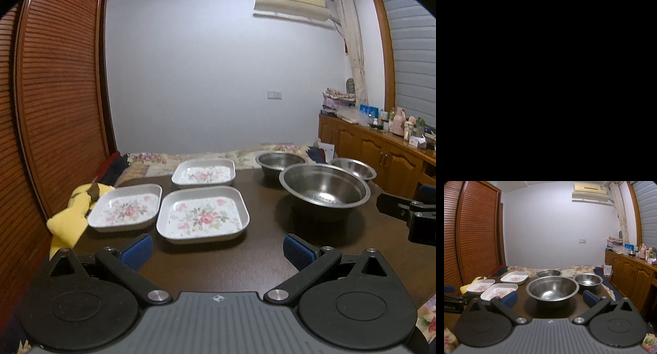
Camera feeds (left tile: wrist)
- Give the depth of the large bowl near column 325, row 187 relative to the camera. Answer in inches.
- It's roughly 15.5 in from the lens.
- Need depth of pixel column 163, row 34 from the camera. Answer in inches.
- Somewhere near 64.8 in.
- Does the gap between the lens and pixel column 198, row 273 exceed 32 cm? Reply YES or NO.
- NO
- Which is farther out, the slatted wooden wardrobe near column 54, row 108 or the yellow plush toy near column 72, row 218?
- The slatted wooden wardrobe.
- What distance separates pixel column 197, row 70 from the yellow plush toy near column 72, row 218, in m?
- Best guess: 1.952 m.
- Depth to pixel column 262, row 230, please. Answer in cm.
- Depth: 31.9 cm.
